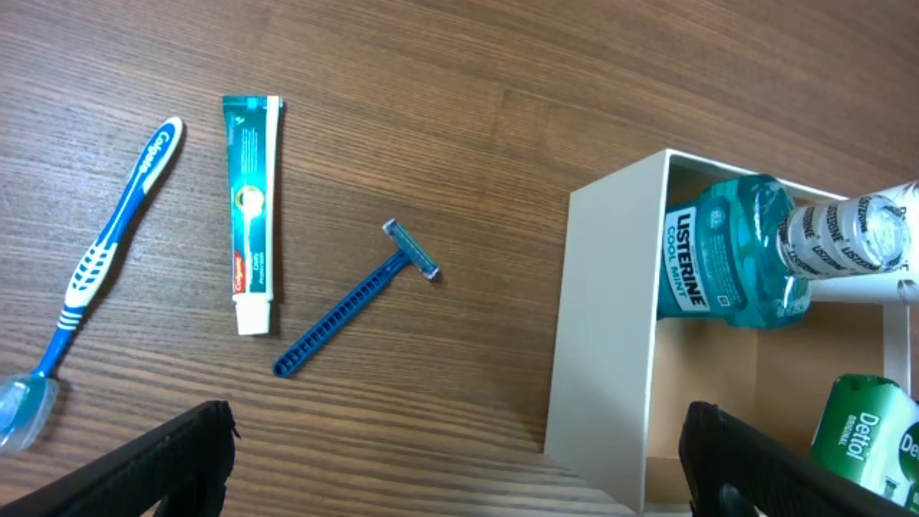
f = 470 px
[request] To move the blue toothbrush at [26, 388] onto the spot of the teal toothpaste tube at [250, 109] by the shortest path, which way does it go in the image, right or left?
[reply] right
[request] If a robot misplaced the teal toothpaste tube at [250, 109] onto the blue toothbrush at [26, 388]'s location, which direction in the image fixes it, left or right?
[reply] right
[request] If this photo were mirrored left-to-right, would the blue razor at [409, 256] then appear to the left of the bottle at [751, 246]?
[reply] no
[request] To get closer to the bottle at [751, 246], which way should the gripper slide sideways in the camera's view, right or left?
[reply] right
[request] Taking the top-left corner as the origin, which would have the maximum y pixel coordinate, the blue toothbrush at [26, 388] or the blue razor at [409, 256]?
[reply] the blue toothbrush
